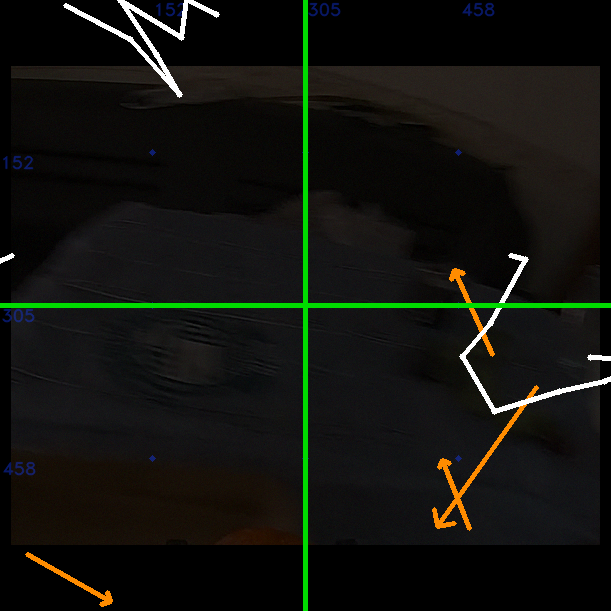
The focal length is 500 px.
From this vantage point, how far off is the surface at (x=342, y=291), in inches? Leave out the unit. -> 24.0
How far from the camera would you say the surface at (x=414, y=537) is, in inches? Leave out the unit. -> 12.4
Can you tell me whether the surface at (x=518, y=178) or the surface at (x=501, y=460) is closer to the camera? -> surface at (x=501, y=460)
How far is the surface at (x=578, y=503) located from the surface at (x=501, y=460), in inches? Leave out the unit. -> 3.5
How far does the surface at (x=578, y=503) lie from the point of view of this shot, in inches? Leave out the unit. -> 15.2
